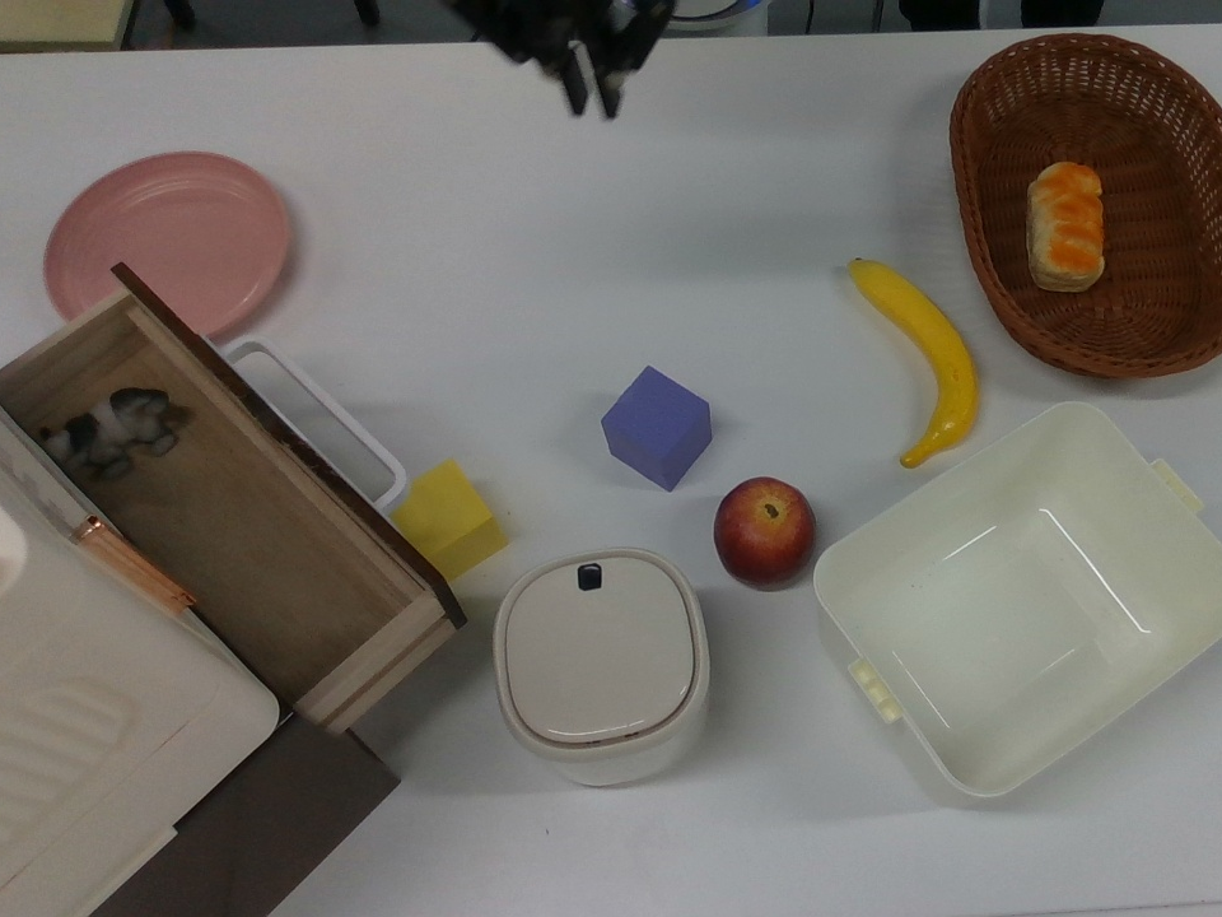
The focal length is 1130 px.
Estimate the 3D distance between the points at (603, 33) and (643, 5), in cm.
3.5
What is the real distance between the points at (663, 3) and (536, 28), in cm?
7.6
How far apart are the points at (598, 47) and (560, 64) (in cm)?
3.5
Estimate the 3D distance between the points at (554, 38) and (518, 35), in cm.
2.5
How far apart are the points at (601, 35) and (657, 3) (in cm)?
4.5
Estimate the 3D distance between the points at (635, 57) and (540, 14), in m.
0.06
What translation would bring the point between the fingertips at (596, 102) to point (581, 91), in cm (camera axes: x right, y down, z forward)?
-0.8, -0.5, -0.6
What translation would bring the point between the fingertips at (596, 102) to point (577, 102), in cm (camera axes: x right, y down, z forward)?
-1.0, 0.3, -1.1
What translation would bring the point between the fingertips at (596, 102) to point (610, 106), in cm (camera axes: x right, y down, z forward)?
1.1, 0.7, -1.6
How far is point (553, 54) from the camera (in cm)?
63.5
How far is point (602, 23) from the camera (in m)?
0.62
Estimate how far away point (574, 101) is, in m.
0.67
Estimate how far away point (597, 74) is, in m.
0.65
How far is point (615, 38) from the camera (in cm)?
63.6
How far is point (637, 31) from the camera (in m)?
0.61
